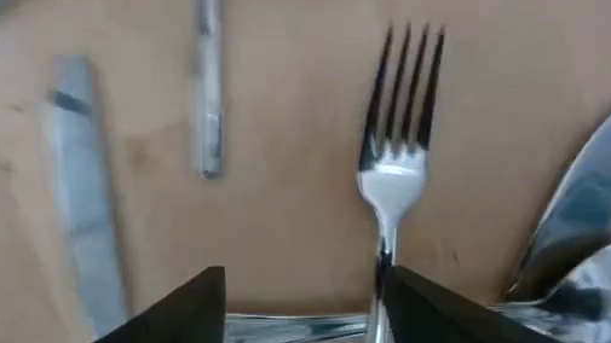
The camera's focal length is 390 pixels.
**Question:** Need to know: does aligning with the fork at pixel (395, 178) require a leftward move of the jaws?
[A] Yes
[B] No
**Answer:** [B] No

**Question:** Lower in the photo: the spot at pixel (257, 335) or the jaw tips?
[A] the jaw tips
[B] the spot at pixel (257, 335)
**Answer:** [B] the spot at pixel (257, 335)

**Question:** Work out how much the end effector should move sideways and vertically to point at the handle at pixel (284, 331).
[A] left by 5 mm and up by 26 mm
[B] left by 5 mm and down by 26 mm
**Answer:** [B] left by 5 mm and down by 26 mm

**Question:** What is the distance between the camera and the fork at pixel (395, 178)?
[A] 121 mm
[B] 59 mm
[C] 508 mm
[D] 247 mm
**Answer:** [A] 121 mm

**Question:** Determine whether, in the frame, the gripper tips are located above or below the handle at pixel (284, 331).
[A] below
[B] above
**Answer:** [B] above

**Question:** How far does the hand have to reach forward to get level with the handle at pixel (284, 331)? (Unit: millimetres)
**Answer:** 13 mm.

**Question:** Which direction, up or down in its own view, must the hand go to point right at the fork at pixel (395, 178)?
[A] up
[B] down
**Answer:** [A] up

